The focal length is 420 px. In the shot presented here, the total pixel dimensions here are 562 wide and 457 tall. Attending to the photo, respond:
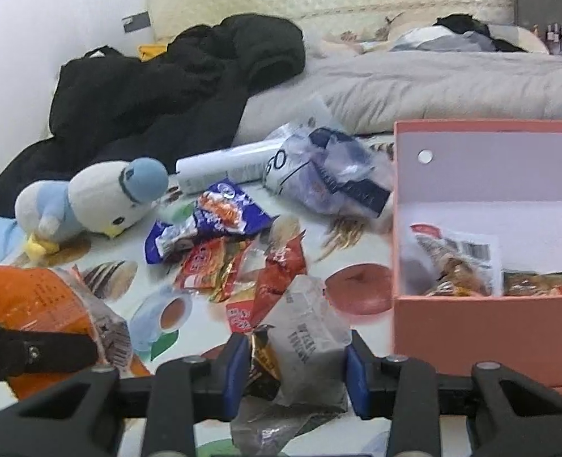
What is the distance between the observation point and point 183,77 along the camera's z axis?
79.6 centimetres

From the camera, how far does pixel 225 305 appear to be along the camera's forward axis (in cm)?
43.2

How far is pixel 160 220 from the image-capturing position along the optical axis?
0.629 m

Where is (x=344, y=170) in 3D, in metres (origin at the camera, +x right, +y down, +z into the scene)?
(0.079, -0.074, 0.524)

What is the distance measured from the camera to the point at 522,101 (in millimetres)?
700

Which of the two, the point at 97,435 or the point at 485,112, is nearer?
the point at 97,435

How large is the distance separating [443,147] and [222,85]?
514mm

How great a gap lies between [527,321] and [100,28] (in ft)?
7.976

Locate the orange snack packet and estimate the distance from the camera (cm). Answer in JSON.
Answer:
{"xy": [30, 310], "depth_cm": 16.3}

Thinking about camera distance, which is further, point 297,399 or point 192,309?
point 192,309

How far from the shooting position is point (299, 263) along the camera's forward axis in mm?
446

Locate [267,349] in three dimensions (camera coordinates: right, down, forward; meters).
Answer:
(-0.005, 0.040, 0.134)

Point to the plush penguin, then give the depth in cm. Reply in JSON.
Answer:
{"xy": [93, 202], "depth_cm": 55.4}

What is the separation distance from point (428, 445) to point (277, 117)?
75.5 centimetres

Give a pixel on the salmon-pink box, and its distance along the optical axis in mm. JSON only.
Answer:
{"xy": [540, 333], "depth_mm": 212}

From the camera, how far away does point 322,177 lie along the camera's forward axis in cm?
51.7

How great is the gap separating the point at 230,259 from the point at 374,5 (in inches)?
67.52

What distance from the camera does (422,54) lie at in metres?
1.043

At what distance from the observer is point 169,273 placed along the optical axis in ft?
1.655

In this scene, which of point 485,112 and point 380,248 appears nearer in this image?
point 380,248

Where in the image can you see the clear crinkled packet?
[302, 338]
